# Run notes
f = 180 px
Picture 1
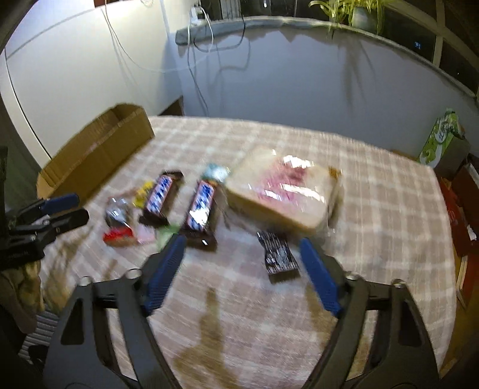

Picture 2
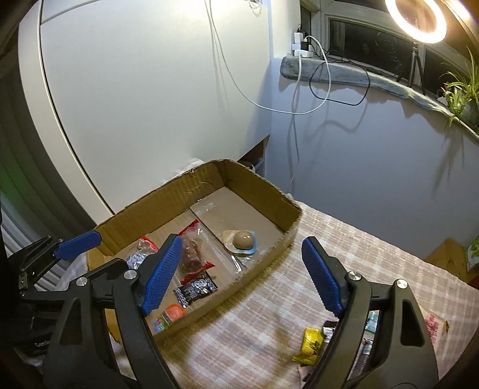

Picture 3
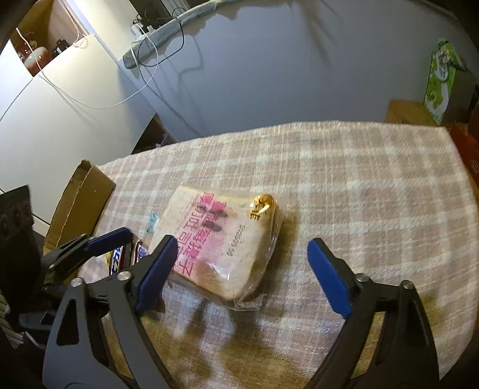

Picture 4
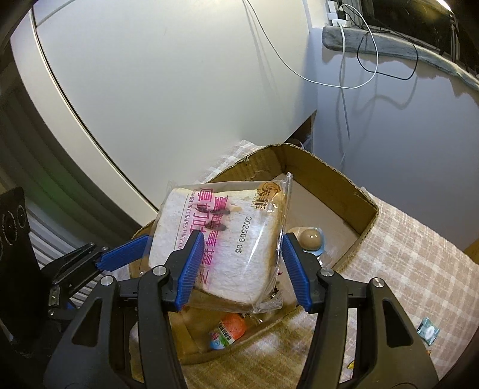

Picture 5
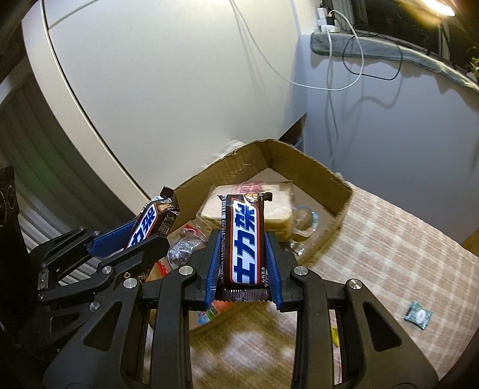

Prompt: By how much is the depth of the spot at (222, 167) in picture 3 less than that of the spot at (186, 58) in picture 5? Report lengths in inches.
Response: 1.9 inches.

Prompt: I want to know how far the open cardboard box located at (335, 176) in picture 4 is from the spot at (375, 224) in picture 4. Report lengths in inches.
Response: 3.7 inches.

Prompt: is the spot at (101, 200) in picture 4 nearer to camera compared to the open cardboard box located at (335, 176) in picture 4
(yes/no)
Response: No.

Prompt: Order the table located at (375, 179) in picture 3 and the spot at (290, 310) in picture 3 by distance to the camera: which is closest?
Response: The spot at (290, 310) in picture 3.

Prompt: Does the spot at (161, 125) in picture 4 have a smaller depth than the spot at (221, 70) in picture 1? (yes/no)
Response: Yes.

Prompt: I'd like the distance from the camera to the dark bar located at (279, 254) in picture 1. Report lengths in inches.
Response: 6.1 inches.

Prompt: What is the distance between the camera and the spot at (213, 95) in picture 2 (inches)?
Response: 16.0 inches.

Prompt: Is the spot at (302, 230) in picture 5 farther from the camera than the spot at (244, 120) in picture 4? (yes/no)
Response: No.

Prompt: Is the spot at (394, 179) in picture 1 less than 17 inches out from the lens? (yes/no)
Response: Yes.

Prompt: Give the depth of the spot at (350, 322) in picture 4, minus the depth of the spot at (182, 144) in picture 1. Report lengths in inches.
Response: -6.0 inches.

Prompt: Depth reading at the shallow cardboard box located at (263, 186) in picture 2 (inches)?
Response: 9.8 inches.

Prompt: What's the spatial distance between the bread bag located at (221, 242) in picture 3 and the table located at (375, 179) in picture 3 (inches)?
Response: 5.6 inches.

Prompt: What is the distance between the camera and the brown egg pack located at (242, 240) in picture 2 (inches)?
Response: 9.0 inches.

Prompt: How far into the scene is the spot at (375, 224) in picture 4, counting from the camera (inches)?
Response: 7.6 inches.

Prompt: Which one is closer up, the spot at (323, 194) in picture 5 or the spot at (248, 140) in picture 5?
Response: The spot at (323, 194) in picture 5.

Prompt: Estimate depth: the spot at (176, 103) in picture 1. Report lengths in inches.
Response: 30.6 inches.

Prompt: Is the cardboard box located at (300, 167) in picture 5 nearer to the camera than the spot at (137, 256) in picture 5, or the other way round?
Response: The spot at (137, 256) in picture 5.

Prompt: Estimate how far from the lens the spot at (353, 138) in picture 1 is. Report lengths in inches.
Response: 24.9 inches.

